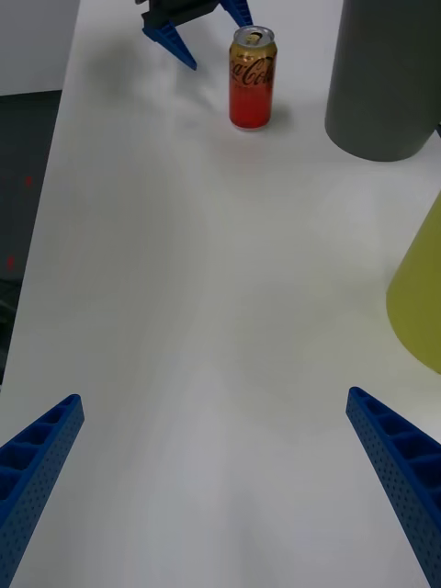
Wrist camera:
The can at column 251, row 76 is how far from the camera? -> 45.9 centimetres.
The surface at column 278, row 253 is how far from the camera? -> 43.2 centimetres.
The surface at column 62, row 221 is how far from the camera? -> 43.7 centimetres.
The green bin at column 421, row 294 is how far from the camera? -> 33.2 centimetres.
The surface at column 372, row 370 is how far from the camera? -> 36.7 centimetres.
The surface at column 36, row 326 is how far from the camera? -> 37.1 centimetres.
